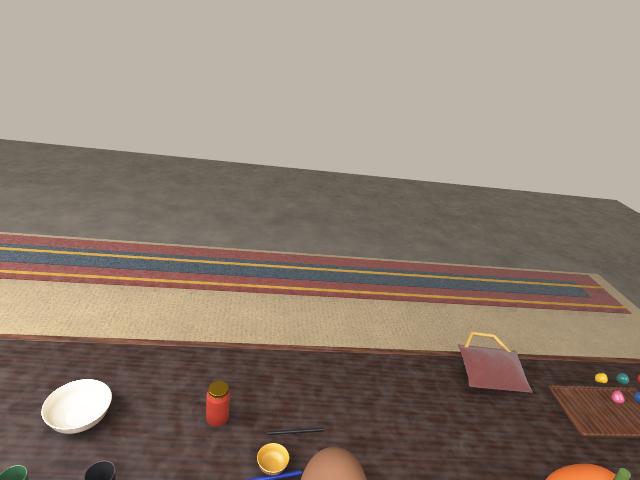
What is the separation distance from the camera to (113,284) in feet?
10.203

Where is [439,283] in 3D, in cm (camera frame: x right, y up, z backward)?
(102.3, -37.3, -371.4)

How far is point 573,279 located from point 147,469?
4121 millimetres

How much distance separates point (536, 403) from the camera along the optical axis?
159.4 centimetres

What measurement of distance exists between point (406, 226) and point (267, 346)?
3318mm

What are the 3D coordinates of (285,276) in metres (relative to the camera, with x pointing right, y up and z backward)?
(-0.277, -0.293, -3.487)

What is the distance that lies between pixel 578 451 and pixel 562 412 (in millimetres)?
161

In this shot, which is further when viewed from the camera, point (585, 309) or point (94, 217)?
point (94, 217)

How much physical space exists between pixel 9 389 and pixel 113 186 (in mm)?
3637

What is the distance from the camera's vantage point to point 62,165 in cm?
491.0

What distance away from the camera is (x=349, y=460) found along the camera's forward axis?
1.120 metres

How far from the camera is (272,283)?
338.7 cm

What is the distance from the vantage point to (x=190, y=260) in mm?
3497

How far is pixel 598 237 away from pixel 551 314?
2281 millimetres

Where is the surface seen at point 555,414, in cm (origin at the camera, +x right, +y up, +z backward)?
(84.7, -62.8, -156.0)

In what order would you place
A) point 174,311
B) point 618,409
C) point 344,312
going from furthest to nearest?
point 344,312
point 174,311
point 618,409

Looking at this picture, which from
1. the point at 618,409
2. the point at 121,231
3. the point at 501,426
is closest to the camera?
the point at 501,426

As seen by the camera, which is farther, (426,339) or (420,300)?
(420,300)

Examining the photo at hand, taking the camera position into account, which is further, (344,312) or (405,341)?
(344,312)

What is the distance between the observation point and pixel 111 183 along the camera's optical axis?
4.666 m

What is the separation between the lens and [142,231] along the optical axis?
3868 millimetres

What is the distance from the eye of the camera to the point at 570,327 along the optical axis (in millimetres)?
3427

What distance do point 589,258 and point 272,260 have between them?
11.250 ft
